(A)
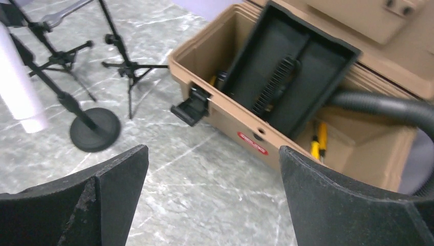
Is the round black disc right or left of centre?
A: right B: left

B

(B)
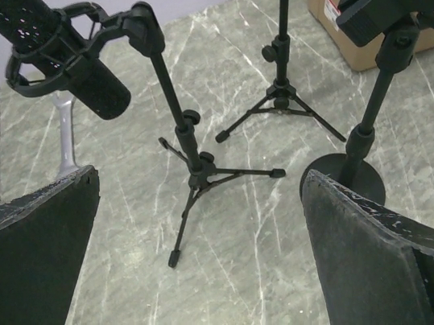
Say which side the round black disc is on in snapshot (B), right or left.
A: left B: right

B

